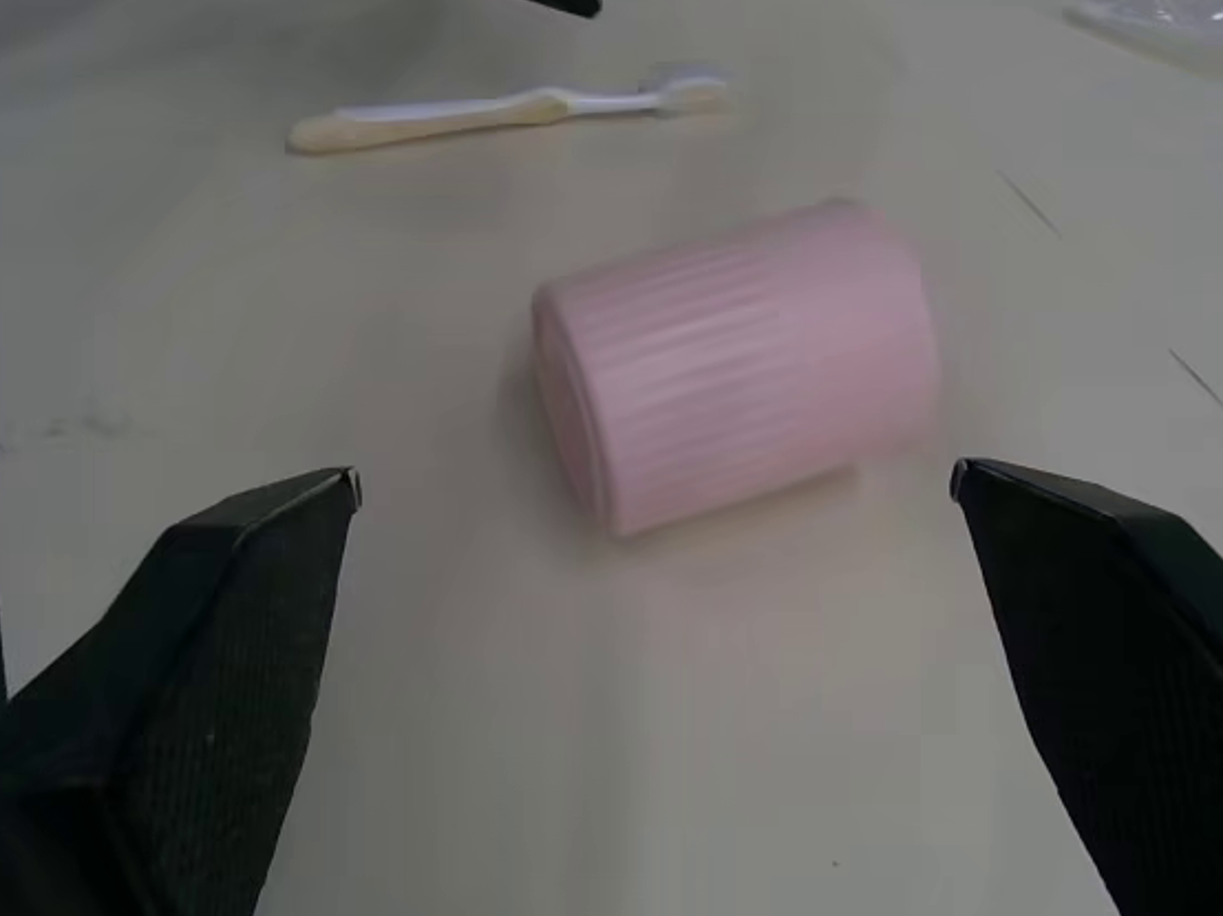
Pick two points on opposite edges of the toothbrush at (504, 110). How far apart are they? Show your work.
Real span ≈ 17.9 cm
Edge pixels: (293, 133), (727, 86)
Apparent span = √((727 - 293)² + (133 - 86)²) = 437 px
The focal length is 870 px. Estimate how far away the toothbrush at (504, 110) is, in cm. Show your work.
Distance = focal length · real span / apparent span = 870 · 17.9 / 437 = 35.6 cm
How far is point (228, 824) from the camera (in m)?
0.067
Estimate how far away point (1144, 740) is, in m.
0.067
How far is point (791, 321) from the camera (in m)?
0.220
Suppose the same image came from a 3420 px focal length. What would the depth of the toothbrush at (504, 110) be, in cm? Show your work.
Distance = focal length · real span / apparent span = 3420 · 17.9 / 437 = 140.1 cm
